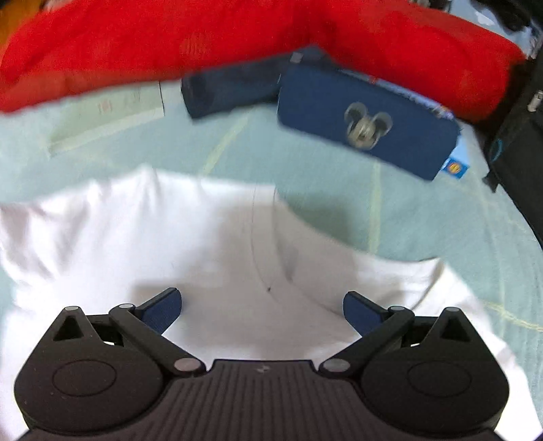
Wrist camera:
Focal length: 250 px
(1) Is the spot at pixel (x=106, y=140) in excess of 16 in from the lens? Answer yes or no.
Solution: No
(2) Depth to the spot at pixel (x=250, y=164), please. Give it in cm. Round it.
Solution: ~23 cm
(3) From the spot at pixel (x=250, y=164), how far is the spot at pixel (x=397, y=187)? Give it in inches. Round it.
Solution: ~6 in
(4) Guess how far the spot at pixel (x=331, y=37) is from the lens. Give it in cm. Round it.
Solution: ~28 cm
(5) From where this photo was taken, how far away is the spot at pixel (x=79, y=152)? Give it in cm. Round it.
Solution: ~24 cm
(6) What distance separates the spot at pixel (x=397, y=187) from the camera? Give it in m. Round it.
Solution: ~0.22 m
